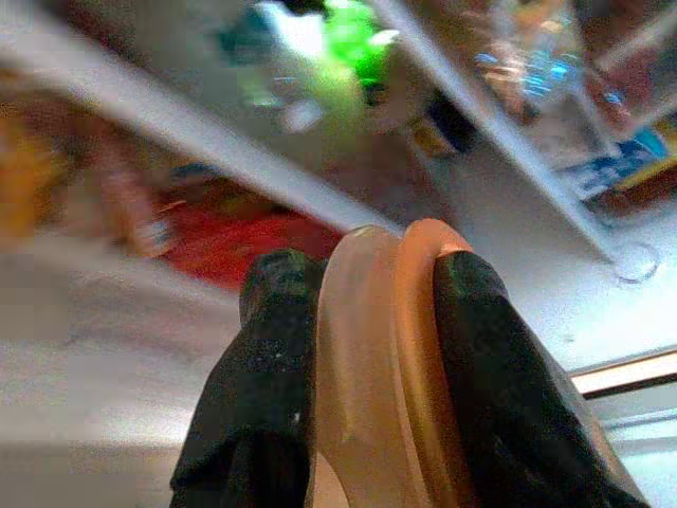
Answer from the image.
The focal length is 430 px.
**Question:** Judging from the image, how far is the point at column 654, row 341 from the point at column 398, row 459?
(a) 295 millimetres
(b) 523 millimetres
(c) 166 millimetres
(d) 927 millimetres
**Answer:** (b)

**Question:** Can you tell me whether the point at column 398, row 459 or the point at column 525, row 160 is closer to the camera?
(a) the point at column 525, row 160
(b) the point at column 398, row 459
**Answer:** (b)

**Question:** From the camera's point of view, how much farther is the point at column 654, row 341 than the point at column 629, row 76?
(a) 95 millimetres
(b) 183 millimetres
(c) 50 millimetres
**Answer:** (b)

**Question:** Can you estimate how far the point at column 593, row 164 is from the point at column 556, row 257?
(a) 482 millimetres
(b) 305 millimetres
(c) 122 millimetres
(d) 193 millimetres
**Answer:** (d)

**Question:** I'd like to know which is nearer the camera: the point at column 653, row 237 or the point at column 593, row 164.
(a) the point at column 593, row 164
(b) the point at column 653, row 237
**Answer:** (a)

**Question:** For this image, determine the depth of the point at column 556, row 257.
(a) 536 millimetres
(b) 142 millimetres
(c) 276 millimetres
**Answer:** (a)

